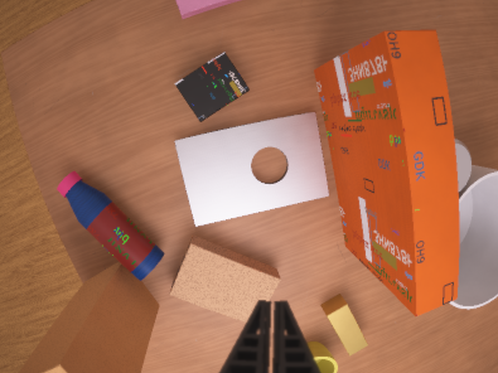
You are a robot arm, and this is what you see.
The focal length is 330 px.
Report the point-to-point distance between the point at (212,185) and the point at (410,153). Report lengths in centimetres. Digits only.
22.1
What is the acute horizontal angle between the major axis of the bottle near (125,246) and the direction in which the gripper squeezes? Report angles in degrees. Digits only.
47
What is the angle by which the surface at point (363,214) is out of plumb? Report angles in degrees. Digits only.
0
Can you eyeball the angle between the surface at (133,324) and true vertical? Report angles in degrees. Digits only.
0
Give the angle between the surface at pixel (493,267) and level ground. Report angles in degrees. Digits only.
89
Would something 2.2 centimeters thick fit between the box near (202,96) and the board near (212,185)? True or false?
false
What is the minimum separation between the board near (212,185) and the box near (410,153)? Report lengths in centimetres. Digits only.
1.1
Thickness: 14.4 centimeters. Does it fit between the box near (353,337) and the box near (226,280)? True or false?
false
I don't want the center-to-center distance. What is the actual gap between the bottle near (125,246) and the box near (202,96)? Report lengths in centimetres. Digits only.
13.3
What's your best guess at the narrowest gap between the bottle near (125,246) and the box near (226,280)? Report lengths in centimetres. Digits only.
2.3
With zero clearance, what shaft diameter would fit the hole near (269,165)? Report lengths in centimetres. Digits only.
4.2
